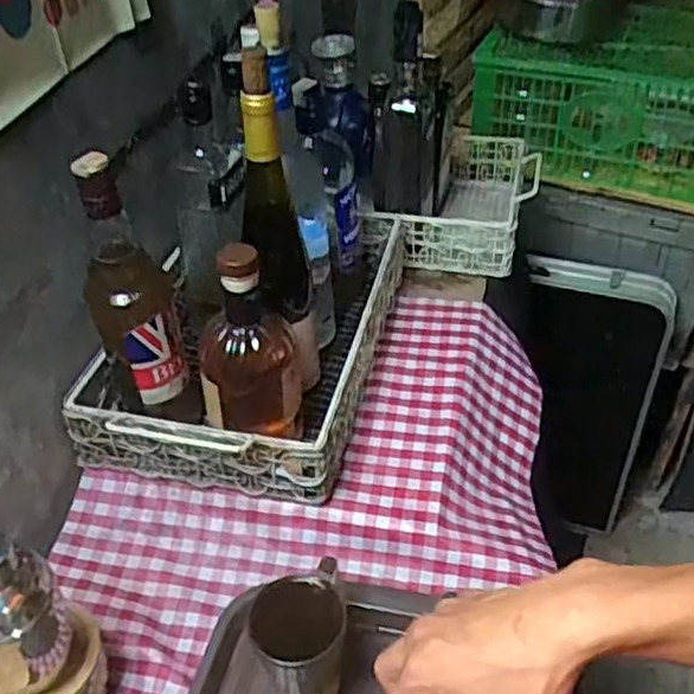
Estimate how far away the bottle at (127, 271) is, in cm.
70.2
